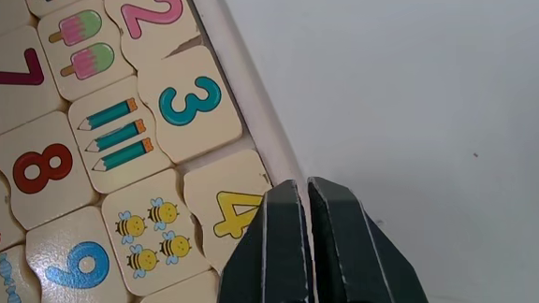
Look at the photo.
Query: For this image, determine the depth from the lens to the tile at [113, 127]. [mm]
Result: Roughly 129 millimeters
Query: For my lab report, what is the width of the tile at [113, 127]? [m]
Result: Roughly 0.028 meters
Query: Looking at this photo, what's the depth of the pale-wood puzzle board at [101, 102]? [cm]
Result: Roughly 13.1 centimeters
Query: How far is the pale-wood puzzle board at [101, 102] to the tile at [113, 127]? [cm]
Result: Roughly 1.1 centimeters
